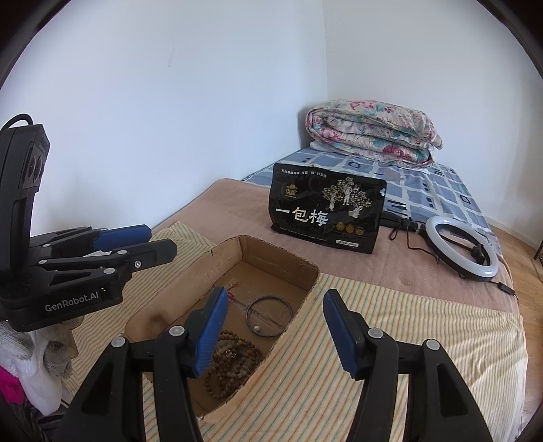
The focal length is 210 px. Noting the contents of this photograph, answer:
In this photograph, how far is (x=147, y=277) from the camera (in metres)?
0.362

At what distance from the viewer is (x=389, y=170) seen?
84.1cm

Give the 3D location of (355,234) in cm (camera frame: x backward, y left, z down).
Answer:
(-38.7, -16.1, -0.3)

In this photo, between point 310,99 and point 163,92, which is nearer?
point 163,92

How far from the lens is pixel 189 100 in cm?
47.2

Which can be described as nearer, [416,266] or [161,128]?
[416,266]

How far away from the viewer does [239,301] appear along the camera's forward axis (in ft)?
1.038

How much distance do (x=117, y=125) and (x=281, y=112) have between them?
2.435 ft

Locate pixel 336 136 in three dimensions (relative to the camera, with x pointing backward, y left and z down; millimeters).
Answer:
(-978, -338, -527)

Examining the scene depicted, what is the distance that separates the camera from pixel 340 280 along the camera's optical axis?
34.3 cm

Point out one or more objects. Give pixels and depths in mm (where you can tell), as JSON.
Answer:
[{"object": "open cardboard box", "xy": [271, 250], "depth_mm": 339}, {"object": "pearl", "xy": [257, 328], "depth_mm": 276}, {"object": "black snack bag", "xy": [327, 212], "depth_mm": 408}, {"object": "cable", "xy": [420, 249]}]

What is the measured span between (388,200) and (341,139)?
53.2cm

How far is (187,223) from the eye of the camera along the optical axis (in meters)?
0.512

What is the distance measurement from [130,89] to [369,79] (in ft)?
4.717

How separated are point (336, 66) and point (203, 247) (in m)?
1.521

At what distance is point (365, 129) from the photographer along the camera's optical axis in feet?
2.943

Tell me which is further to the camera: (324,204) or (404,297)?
(324,204)

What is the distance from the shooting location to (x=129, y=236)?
6.11 inches
